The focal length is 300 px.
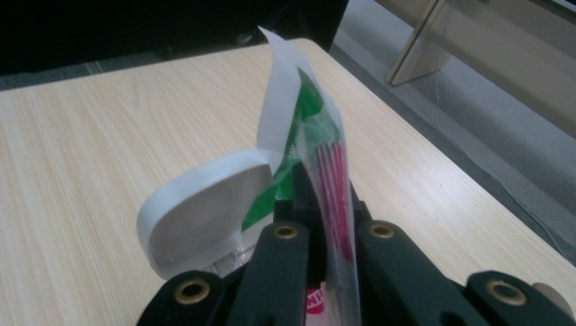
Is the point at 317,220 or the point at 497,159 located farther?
the point at 497,159

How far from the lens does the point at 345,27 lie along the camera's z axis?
6.720 ft

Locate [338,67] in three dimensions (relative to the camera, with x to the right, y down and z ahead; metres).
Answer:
(0.094, -0.174, 0.537)

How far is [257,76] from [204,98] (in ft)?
0.327

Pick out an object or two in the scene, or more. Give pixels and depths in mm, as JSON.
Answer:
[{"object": "white rounded lid", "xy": [204, 209], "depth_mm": 135}]

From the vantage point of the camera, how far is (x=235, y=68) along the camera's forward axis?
1.538 ft

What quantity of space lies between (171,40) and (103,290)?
0.812 meters

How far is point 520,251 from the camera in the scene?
36.3 cm

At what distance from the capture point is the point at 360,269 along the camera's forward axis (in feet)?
0.222

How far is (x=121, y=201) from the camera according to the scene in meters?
0.296

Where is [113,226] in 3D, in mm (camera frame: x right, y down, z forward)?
(-165, 60, 279)

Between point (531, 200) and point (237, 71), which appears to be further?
point (531, 200)

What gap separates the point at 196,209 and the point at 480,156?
169.6cm

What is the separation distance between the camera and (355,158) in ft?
1.318

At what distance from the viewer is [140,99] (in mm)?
385

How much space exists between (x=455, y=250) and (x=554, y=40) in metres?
1.254

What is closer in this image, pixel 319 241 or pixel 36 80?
pixel 319 241

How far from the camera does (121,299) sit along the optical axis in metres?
0.244
